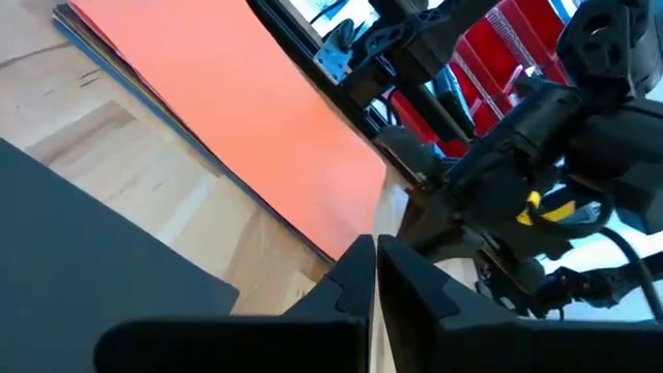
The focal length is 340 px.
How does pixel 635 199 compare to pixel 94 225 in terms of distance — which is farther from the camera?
pixel 635 199

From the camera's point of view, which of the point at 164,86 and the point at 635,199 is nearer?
the point at 635,199

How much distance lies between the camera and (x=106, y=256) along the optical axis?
0.164 m

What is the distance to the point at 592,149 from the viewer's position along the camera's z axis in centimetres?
22.4

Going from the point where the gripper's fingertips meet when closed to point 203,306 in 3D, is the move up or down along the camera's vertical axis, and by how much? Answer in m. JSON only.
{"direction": "down", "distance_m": 0.047}

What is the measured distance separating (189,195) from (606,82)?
0.967 feet

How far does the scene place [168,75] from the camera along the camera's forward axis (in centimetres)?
25.0

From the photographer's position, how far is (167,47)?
26.2 centimetres

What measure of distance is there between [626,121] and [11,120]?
0.347m

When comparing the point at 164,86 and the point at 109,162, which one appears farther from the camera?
the point at 164,86

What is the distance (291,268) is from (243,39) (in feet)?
0.822

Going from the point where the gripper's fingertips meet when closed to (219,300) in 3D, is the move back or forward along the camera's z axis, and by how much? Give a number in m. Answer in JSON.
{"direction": "forward", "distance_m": 0.089}

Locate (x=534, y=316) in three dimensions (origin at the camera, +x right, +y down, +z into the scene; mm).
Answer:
(416, 264, 693)

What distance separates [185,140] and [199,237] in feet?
0.243

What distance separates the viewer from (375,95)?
1.602 feet

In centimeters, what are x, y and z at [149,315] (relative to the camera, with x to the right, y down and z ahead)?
(-9.3, 6.3, 16.6)

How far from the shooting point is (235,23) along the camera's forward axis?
36.0 cm

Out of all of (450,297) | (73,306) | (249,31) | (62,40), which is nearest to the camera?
(450,297)

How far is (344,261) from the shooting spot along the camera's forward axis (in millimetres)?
79

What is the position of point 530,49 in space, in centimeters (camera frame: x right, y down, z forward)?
(120.7, -86.6, 204.1)

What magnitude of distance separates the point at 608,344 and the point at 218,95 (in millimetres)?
294

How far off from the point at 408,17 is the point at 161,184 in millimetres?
364

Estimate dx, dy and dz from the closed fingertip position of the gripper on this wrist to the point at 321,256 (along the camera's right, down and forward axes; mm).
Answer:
(-21, 39, 182)

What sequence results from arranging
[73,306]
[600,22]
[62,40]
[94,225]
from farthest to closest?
1. [600,22]
2. [62,40]
3. [94,225]
4. [73,306]

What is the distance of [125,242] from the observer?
17.4cm

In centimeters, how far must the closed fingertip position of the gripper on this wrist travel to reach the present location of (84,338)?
13.1

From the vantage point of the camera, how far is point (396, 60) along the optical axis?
1.467 feet
